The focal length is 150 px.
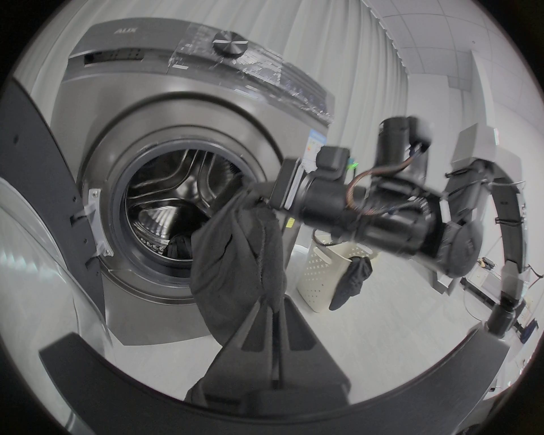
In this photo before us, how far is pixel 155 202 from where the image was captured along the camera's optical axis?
17.47 inches

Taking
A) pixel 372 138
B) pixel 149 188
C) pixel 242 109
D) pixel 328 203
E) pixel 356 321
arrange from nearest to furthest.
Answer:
pixel 328 203 < pixel 242 109 < pixel 149 188 < pixel 356 321 < pixel 372 138

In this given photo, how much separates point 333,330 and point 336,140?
3.752 feet

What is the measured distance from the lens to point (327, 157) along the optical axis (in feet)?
0.48

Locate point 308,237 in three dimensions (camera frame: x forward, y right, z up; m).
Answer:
(1.176, 0.302, -0.168)

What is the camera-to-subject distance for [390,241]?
10.0 centimetres

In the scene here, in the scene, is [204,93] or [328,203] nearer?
[328,203]

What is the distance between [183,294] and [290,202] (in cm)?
36.6

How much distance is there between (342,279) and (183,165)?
0.73 meters

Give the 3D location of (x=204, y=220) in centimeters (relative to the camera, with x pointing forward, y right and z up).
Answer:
(57.9, -27.9, -1.4)

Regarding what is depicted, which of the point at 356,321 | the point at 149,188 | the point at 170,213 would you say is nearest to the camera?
the point at 149,188

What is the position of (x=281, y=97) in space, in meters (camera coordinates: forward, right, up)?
(0.240, 0.020, 0.235)

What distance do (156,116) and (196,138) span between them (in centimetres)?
7.6

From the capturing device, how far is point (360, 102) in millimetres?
881

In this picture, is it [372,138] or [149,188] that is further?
[372,138]

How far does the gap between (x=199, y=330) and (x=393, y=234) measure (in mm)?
587

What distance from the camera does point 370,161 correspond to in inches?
49.88

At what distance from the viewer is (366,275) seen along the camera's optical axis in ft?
1.63

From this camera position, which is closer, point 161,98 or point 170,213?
point 161,98

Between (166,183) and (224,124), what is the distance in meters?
0.35

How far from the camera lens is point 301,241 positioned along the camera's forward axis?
1.17m

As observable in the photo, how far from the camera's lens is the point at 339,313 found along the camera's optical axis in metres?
0.66

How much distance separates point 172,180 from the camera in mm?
438
